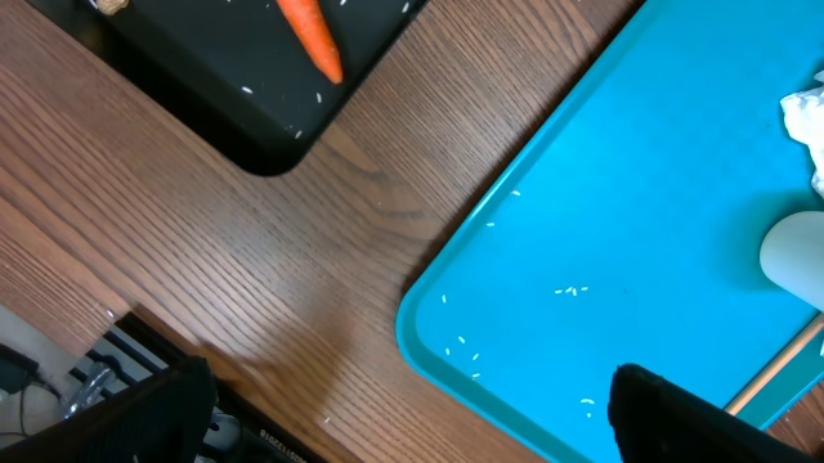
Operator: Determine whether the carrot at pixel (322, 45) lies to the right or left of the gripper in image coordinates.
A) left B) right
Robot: A) left
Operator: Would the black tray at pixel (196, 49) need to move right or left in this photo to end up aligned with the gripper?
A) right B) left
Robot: A) right
